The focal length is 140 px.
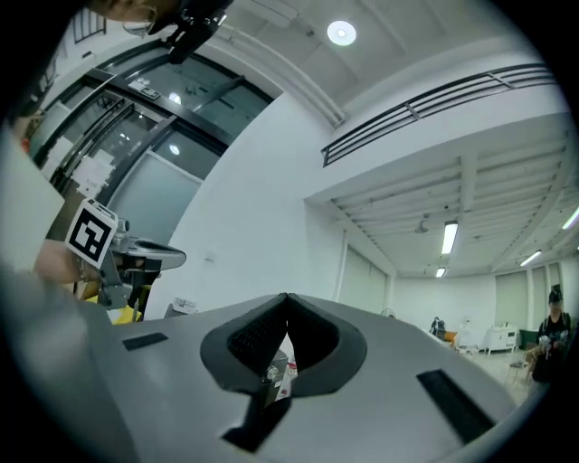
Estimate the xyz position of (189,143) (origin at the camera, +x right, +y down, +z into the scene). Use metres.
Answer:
(-1.320, -1.141, 1.393)

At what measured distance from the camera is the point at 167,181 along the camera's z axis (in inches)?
47.39

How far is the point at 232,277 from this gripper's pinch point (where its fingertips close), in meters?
1.306

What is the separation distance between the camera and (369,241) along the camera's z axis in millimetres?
3039

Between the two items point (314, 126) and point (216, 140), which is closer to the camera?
point (216, 140)

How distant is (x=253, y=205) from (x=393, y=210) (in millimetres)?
2172

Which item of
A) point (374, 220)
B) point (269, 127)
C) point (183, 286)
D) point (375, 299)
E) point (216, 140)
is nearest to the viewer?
point (183, 286)

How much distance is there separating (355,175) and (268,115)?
171.1cm

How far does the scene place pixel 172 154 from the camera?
4.097 feet

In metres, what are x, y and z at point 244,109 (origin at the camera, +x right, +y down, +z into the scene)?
(-0.808, -2.181, 1.952)

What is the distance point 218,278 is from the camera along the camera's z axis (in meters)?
1.143

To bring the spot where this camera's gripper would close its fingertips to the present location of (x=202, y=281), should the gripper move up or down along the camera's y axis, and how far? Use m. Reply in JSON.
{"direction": "down", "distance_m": 0.417}

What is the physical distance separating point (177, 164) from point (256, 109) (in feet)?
6.177

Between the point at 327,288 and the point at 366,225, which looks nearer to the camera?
the point at 327,288

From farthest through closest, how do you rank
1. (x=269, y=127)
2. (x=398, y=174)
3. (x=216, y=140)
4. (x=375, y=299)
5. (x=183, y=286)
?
1. (x=375, y=299)
2. (x=269, y=127)
3. (x=216, y=140)
4. (x=398, y=174)
5. (x=183, y=286)

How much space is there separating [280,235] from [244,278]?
64.7cm

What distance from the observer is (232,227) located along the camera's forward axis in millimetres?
1304

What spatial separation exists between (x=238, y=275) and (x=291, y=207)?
1.068 m

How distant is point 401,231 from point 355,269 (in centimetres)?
133.2

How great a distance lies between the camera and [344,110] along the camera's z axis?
8.231ft

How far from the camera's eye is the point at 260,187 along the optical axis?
155.5cm

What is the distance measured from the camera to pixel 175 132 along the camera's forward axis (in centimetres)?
126.9

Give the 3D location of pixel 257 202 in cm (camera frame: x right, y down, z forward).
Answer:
(-35.9, -30.7, 150.9)

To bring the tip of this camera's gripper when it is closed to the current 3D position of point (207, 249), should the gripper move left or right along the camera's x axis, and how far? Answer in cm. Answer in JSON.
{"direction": "left", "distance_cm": 73.4}

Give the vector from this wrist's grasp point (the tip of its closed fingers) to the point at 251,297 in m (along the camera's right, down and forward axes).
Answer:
(-0.383, 0.648, 1.185)

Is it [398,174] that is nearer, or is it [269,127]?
[398,174]

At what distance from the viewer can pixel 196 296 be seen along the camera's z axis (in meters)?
0.996
